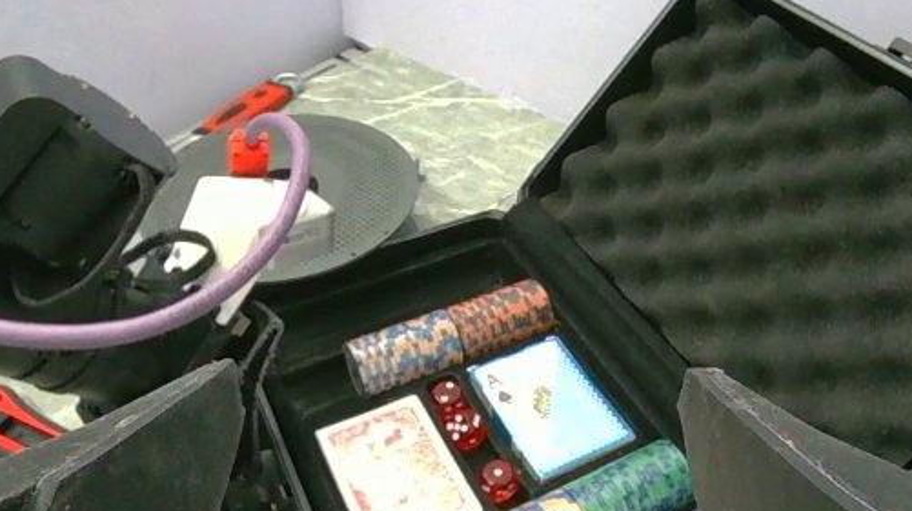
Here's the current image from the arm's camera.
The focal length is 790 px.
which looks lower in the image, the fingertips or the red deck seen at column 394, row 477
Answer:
the red deck seen at column 394, row 477
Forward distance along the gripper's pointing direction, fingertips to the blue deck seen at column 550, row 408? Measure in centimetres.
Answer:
16.8 centimetres
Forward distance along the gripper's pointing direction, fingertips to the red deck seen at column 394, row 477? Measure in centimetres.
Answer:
12.0 centimetres
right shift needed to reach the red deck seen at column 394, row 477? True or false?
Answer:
false
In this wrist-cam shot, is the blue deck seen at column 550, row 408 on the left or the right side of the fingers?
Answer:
right
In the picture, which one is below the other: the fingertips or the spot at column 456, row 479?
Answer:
the spot at column 456, row 479
